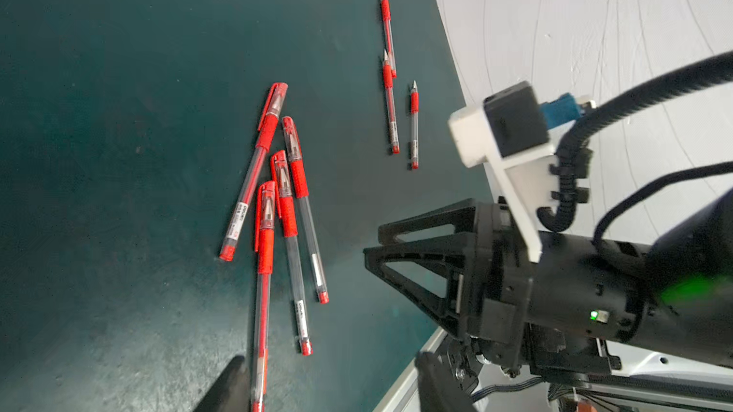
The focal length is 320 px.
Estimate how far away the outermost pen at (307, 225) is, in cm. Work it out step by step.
Physical size: about 14.5 cm
Opposite edges: (287, 117), (322, 303)
Size in the image = sqrt((322 - 287)^2 + (303 - 117)^2) = 189 px
Depth = focal length * physical size / size in the image = 320 * 14.5 / 189 = 24.6 cm
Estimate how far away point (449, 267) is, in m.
0.221
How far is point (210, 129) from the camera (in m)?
0.223
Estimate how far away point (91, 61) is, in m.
0.177
